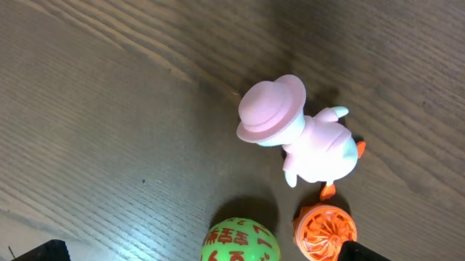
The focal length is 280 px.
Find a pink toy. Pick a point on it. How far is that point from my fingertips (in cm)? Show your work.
Where the fingertips would meet: pixel (193, 255), depth ≈ 9.5 cm
Pink toy: pixel (323, 151), depth ≈ 22.2 cm
Ahead = object depth − fingertip depth = 22.2 − 9.5 = 12.7 cm
Right of the fingertips ≈ 10.1 cm
Down from the fingertips ≈ -3.8 cm
Total distance = √(ahead² + right² + down²) = √(12.7² + 10.1² + (-3.8)²) = 16.7 cm
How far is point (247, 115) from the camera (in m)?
0.22
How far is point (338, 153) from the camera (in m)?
0.22
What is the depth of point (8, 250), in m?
0.27
